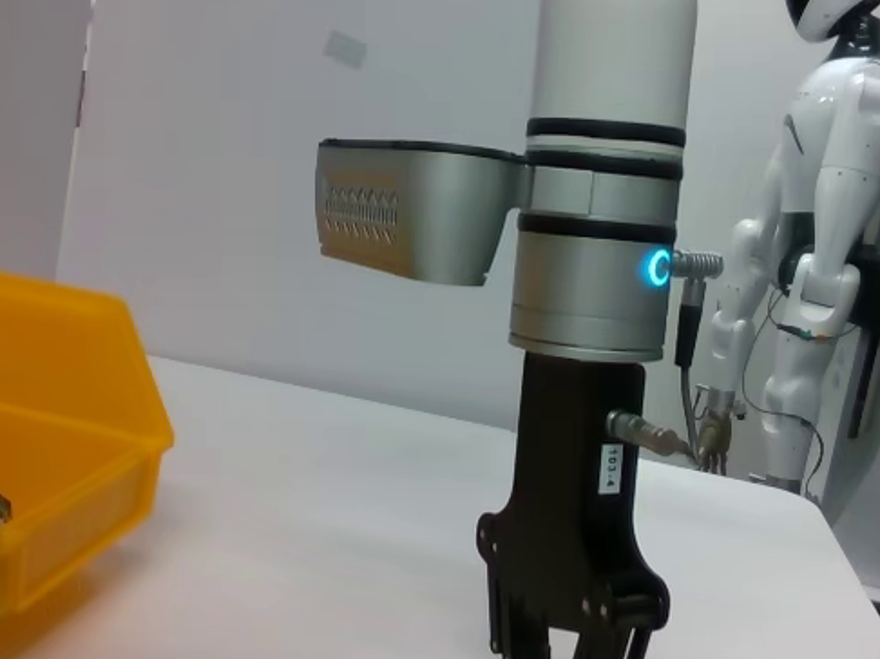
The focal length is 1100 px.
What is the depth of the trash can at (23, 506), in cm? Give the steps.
Actual size: about 16.1 cm
Opposite edges: (23, 277), (23, 641)
Size in the image = 641 - 277 = 364 px
Depth = focal length * actual size / size in the image = 1100 * 16.1 / 364 = 48.7 cm
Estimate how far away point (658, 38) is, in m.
0.399
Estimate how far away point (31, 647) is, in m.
0.430
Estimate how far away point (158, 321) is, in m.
0.865
